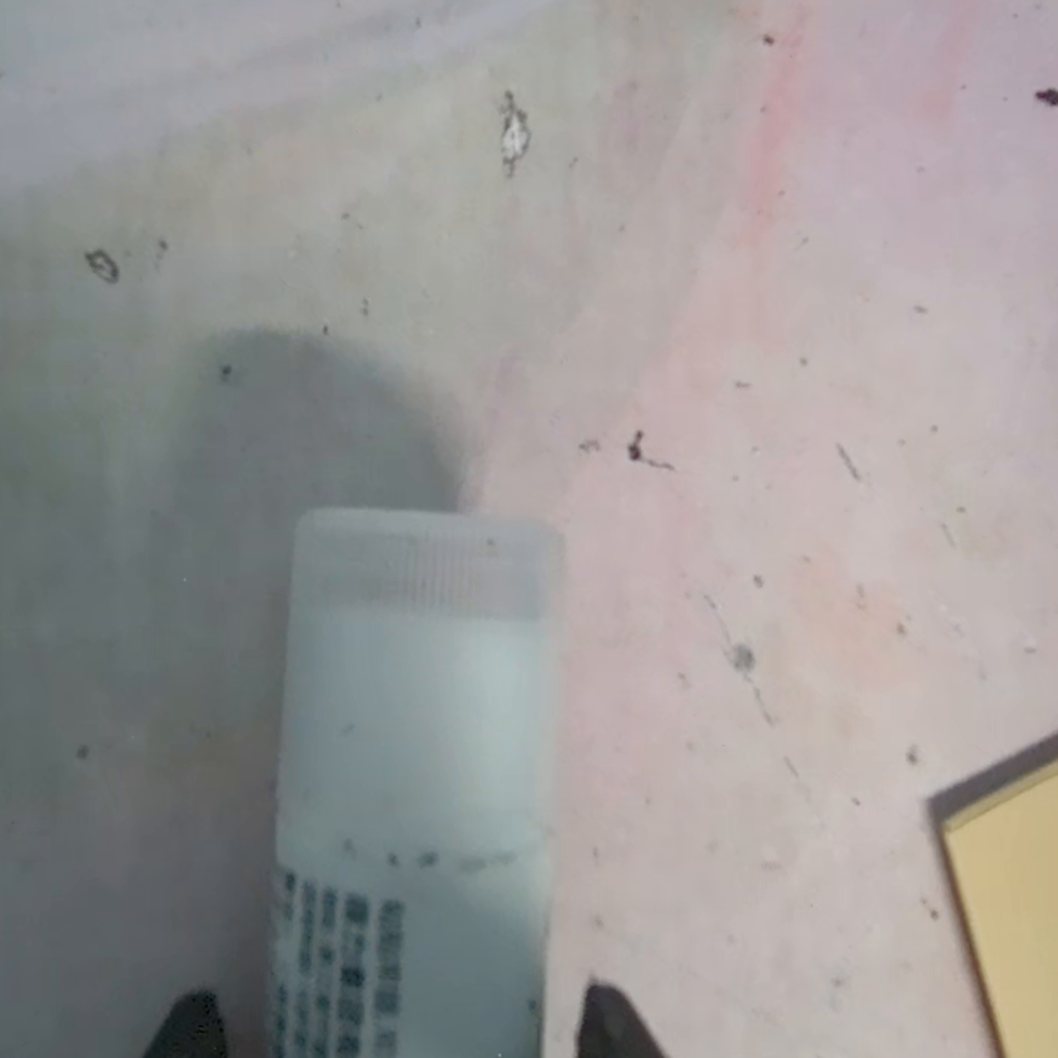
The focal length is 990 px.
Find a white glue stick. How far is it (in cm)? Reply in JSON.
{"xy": [435, 750], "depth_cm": 8.2}
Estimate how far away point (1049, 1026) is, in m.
0.125
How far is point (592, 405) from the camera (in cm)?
11.5
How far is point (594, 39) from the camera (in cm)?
11.8
